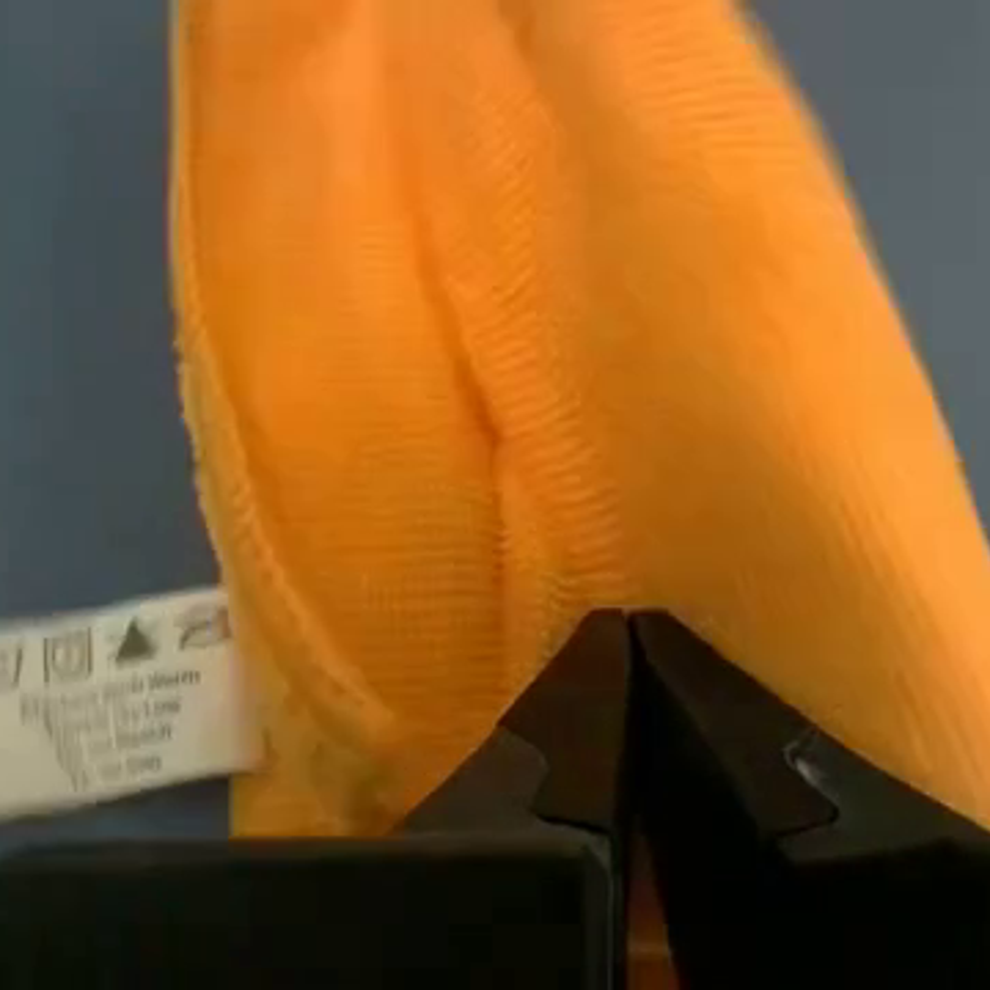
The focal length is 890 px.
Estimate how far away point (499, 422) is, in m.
0.115
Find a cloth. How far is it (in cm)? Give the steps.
Position in the image: (556, 397)
Opposite edges: (189, 416), (937, 414)
Span in pixels = sqrt((937 - 189)**2 + (416 - 414)**2) = 748 px
Real span ~ 9.1 cm
Depth = focal length * real span / span in pixels = 890 * 9.1 / 748 = 10.8 cm
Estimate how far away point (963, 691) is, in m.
0.086
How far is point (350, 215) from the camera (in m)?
0.127
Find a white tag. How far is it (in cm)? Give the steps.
Position in the image: (105, 713)
Opposite edges: (81, 613), (108, 795)
Span in pixels = sqrt((108 - 81)**2 + (795 - 613)**2) = 184 px
Real span ~ 2.1 cm
Depth = focal length * real span / span in pixels = 890 * 2.1 / 184 = 10.2 cm
